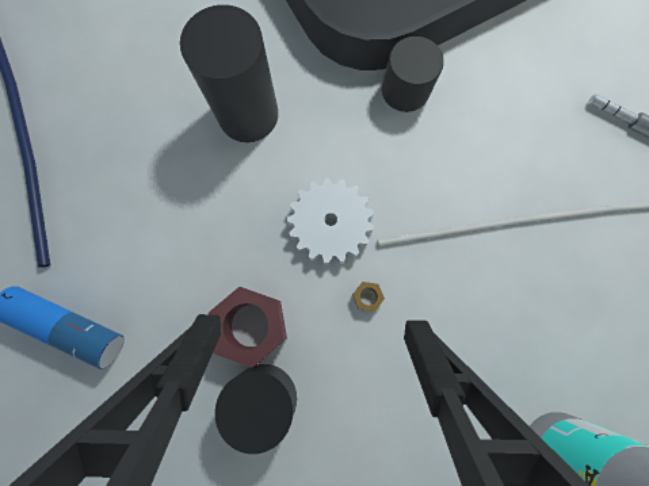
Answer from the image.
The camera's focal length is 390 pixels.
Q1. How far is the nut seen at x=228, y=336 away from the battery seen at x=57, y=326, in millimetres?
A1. 93

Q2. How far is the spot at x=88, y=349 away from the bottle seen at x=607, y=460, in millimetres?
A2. 252

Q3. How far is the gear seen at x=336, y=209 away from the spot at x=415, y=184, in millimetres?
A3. 55

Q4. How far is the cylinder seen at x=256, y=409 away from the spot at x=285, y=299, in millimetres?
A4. 65

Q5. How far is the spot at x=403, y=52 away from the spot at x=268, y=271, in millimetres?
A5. 152

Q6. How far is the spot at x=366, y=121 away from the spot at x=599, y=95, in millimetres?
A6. 147

